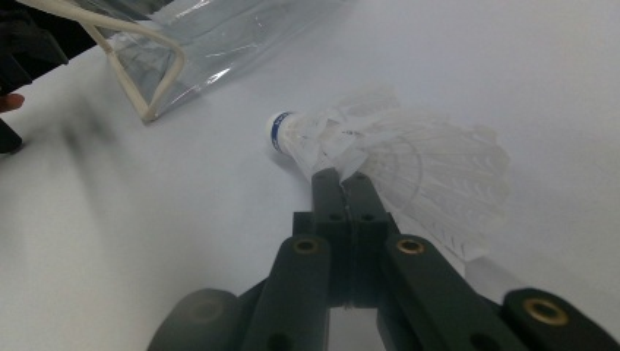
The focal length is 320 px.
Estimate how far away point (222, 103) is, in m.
0.26
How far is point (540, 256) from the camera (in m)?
0.12
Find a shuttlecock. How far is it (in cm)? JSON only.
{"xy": [380, 155], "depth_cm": 13.4}
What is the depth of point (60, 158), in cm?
28.3
